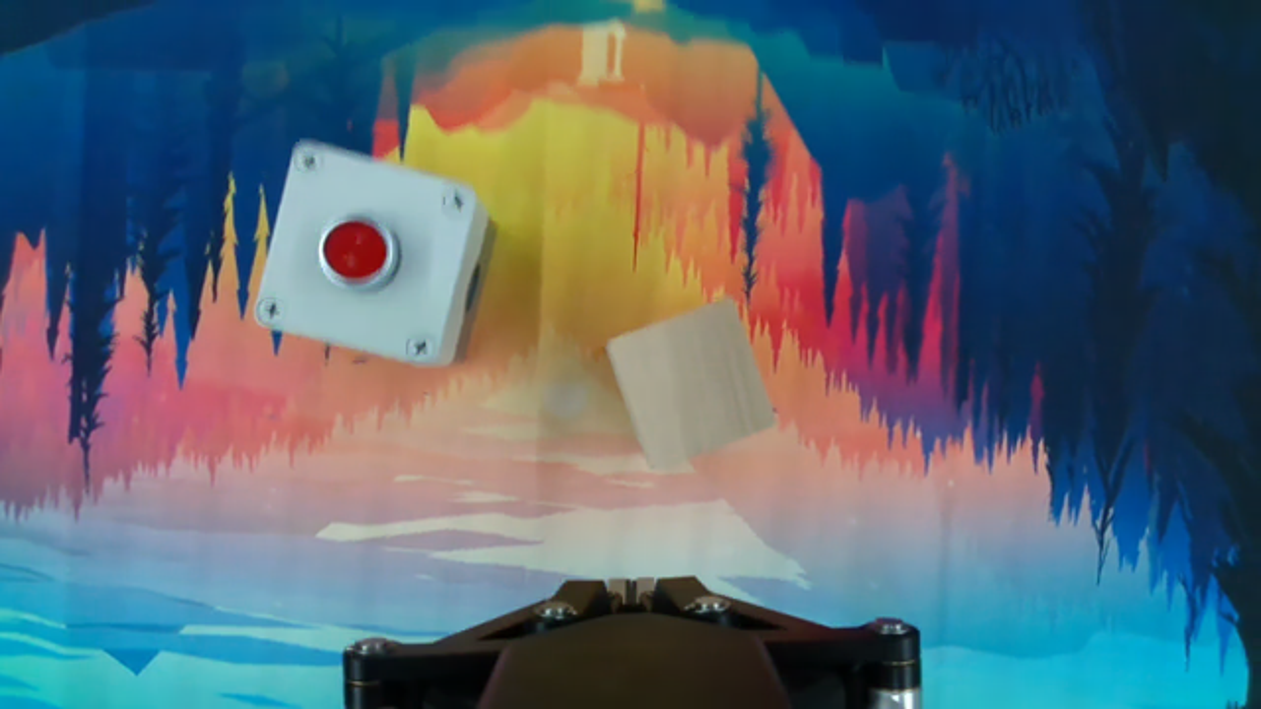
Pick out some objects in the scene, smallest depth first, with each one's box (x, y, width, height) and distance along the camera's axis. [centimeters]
- white red button box: [254, 142, 237, 224]; 34.0 cm
- wooden block: [607, 299, 167, 170]; 38.7 cm

